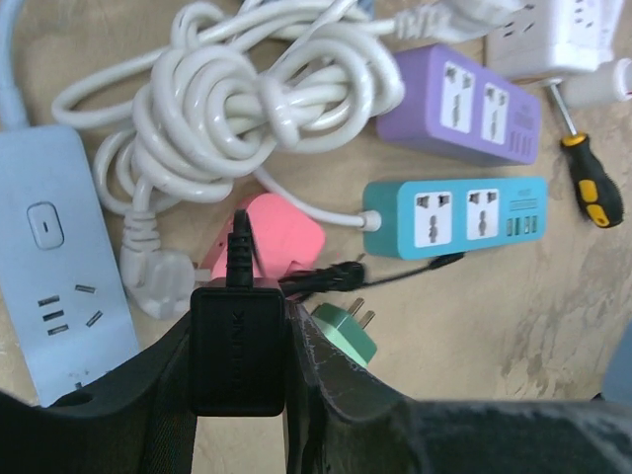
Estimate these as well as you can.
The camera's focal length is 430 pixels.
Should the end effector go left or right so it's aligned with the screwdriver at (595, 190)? My answer: right.
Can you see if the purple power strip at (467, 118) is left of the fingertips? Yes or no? no
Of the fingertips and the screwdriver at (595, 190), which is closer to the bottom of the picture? The fingertips are nearer the bottom of the picture than the screwdriver at (595, 190).
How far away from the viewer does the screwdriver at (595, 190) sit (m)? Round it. Looks like 0.38 m.
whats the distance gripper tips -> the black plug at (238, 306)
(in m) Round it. 0.03 m in a straight line.
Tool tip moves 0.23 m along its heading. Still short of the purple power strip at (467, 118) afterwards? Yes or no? no
